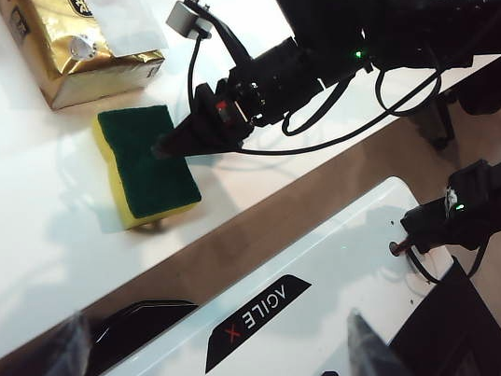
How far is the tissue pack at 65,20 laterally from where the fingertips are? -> 15.5 centimeters to the left
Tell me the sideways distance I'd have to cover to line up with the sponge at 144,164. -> 9.8 centimeters to the left
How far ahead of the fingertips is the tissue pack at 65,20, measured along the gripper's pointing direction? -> 30.2 centimeters
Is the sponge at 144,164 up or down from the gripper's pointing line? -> down
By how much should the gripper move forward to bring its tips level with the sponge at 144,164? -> 27.0 centimeters
